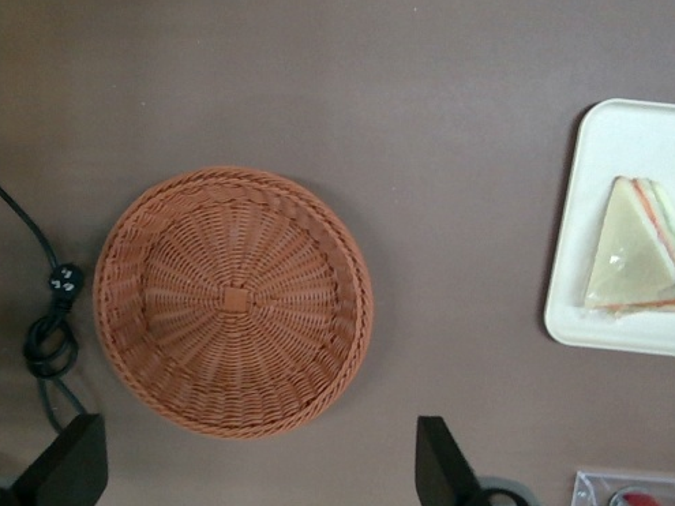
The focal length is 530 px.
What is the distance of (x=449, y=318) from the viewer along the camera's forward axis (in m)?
0.605

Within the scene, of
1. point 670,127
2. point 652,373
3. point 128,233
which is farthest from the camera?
point 652,373

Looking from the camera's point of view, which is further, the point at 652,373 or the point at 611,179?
the point at 652,373

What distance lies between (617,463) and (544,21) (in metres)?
0.505

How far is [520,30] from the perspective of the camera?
548 millimetres

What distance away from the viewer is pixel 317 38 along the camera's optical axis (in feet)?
1.794

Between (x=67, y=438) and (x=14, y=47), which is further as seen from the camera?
(x=14, y=47)

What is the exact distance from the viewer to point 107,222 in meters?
0.579

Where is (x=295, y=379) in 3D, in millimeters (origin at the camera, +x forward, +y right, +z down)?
(591, -48, 142)

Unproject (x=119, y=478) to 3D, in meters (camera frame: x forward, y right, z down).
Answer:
(0.640, -0.272, 0.280)

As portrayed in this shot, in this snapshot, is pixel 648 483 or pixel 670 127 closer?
pixel 670 127

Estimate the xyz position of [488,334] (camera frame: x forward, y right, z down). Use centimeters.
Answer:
(60.9, 17.0, 9.2)

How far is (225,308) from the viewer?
0.583m

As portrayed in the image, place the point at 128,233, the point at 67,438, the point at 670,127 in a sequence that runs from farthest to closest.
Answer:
the point at 670,127, the point at 128,233, the point at 67,438

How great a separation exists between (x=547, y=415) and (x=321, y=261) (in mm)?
322

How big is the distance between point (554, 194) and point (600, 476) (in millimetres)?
341

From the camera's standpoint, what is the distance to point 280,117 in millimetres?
560

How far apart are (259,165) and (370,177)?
0.394 feet

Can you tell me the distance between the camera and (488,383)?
62.0 centimetres

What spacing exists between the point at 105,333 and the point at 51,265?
114mm

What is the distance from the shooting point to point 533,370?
61.7 centimetres

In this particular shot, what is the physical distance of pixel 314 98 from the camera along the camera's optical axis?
0.558 metres

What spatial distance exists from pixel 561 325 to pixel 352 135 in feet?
1.025
